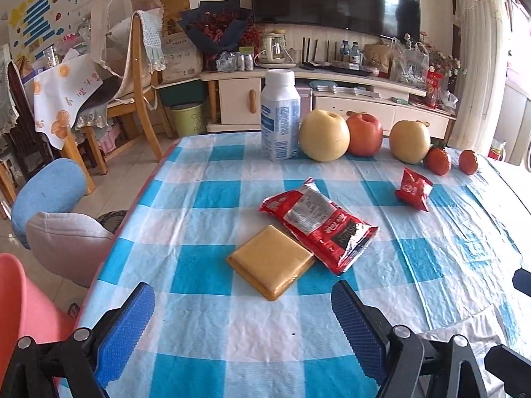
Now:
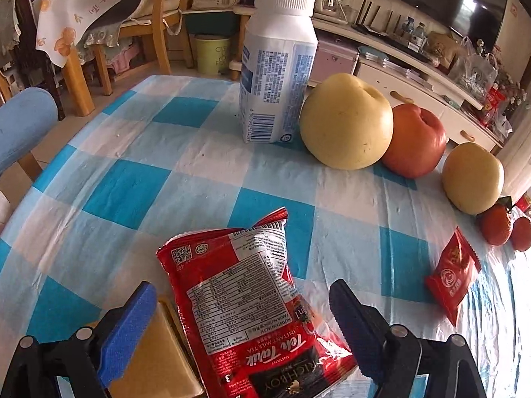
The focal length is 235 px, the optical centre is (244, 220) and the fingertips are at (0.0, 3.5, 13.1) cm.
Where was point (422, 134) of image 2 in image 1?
[366, 128]
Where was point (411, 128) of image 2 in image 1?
[359, 127]
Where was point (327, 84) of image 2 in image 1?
[309, 117]
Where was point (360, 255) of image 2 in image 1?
[356, 193]
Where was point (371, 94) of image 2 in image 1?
[332, 116]
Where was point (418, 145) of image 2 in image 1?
[366, 135]
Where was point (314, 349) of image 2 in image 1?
[352, 219]
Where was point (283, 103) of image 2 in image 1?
[290, 133]
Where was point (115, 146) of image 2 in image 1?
[192, 176]
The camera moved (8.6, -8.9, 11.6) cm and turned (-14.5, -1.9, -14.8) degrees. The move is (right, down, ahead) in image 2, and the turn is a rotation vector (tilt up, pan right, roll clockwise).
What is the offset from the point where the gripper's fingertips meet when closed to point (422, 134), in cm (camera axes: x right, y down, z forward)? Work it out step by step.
Same point in image 1: (366, 128)
Lens distortion: too large to triangulate
Estimated depth ~ 15.0 cm
Right of the camera ~ 15.5 cm
Down from the camera ~ -7.5 cm
Offset = (right, down, depth) - fingertips = (15.5, -7.5, 15.0) - (0.0, 3.5, 13.1) = (15.5, -11.0, 1.9) cm
Between the fingers? no
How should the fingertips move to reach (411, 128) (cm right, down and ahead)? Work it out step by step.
Same point in image 1: (359, 127)
Lens distortion: too large to triangulate
Estimated depth ~ 15.4 cm
Right of the camera ~ 14.5 cm
Down from the camera ~ -8.1 cm
Offset = (right, down, depth) - fingertips = (14.5, -8.1, 15.4) - (0.0, 3.5, 13.1) = (14.5, -11.6, 2.3) cm
Between the fingers? no
